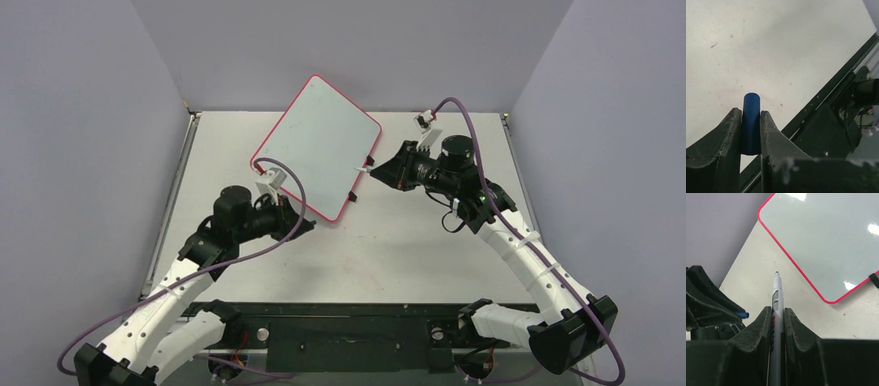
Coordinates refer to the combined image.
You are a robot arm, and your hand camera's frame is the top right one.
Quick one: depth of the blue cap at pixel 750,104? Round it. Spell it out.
Fourteen centimetres
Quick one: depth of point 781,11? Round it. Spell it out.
Forty-seven centimetres
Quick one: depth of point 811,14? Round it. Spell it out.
Fifty-three centimetres
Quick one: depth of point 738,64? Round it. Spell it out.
Thirty-nine centimetres
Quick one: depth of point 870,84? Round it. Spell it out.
Fifty-three centimetres
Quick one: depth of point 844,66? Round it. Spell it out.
Fifty-nine centimetres
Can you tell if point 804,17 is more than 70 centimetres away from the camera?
Nope
